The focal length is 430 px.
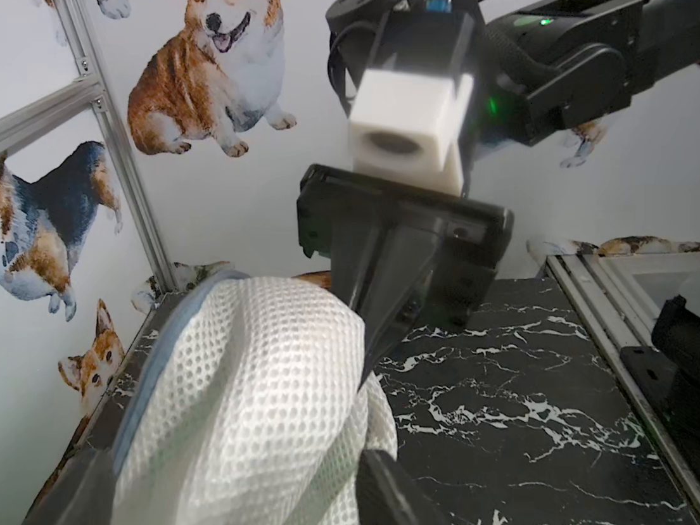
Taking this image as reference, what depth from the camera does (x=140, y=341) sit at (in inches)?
29.35

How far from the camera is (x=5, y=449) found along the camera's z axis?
0.47m

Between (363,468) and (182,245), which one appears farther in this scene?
(182,245)

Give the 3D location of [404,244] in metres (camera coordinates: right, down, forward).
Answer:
(0.023, -0.009, 0.220)

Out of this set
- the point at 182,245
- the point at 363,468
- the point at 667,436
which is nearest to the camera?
the point at 363,468

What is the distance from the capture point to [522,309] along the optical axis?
2.472 ft

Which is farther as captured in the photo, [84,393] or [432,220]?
[84,393]

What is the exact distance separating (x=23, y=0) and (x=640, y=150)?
94.2cm

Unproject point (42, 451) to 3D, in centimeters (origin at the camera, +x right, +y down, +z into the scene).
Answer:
(-43.0, 25.4, 52.8)

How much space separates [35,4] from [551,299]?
35.66 inches

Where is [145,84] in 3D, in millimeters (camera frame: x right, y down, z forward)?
(-356, -294, 669)

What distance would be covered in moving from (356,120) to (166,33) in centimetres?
61.3

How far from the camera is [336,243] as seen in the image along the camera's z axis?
0.22m

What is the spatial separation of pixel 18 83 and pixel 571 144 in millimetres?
831

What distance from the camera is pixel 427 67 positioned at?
175 millimetres

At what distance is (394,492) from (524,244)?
810 millimetres

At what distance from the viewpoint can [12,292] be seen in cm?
48.4

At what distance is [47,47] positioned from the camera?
0.55m

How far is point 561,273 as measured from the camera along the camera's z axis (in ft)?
2.70

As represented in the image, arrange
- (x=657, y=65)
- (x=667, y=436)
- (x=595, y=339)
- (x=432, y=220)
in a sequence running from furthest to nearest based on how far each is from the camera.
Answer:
1. (x=595, y=339)
2. (x=667, y=436)
3. (x=657, y=65)
4. (x=432, y=220)

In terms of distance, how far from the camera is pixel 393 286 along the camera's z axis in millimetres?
214

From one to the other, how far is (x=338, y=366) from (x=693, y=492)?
0.53m

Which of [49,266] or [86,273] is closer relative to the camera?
[49,266]
